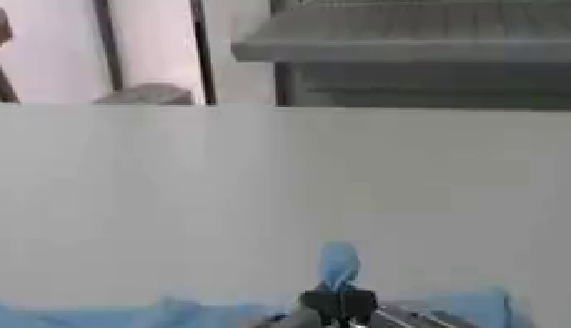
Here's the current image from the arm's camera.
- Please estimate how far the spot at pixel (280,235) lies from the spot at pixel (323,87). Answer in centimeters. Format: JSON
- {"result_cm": 117.9}
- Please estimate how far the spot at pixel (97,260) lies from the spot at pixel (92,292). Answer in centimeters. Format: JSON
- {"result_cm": 3.4}
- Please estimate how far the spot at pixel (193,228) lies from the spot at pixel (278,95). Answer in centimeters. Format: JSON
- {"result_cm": 119.8}
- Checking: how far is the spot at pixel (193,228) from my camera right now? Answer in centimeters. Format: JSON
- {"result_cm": 36.7}
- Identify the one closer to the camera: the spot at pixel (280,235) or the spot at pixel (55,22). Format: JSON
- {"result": "spot at pixel (280,235)"}
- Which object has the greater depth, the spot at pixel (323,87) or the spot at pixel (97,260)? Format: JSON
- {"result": "spot at pixel (323,87)"}
